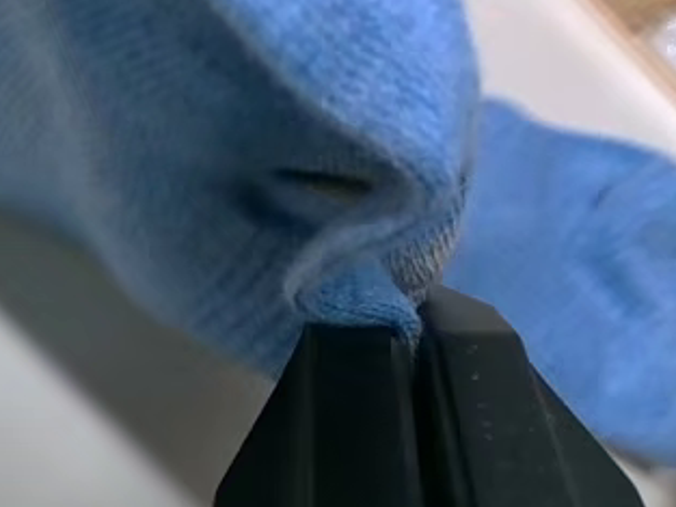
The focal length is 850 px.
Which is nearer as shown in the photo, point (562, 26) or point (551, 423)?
point (551, 423)

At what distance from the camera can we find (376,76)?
6.9 cm

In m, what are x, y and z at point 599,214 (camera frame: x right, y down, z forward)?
(0.069, -0.010, 0.223)

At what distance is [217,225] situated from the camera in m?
0.099

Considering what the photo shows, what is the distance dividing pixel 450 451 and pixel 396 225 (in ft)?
0.069

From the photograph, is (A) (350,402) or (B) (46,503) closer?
(A) (350,402)

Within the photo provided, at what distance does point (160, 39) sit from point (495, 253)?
12.6cm

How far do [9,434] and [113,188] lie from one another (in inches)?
1.56

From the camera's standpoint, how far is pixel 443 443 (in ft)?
0.221

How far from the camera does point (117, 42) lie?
0.085m

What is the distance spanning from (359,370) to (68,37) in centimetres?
4.7

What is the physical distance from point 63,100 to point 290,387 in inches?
1.79

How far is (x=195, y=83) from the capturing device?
0.283 ft

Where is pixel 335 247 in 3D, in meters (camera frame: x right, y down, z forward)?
(0.000, -0.001, 0.082)

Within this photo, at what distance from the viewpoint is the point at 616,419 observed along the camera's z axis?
193 millimetres

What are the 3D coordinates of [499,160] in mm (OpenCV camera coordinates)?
(41, -23, 213)

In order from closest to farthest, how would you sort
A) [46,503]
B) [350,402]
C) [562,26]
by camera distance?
1. [350,402]
2. [46,503]
3. [562,26]

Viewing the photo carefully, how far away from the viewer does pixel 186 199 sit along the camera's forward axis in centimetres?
9.9

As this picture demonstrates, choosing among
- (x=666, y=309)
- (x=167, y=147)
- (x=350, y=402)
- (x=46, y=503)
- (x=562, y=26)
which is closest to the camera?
(x=350, y=402)

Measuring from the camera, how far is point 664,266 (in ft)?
0.740

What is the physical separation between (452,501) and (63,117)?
6.4 cm

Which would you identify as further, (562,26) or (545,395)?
(562,26)

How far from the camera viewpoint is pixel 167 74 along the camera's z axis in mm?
87
